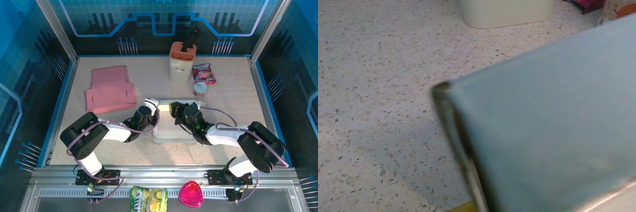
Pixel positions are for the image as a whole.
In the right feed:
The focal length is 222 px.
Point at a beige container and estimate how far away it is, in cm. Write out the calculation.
Location: (506, 6)
Edge pixels: (460, 9), (552, 9)
Apparent span = 552 - 460 = 92 px
Actual span ≈ 11.6 cm
Depth = focal length × actual span / apparent span = 222 × 11.6 / 92 = 28.0 cm
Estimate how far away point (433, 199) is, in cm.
15.3
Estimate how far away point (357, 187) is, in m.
0.158
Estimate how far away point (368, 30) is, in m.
0.275
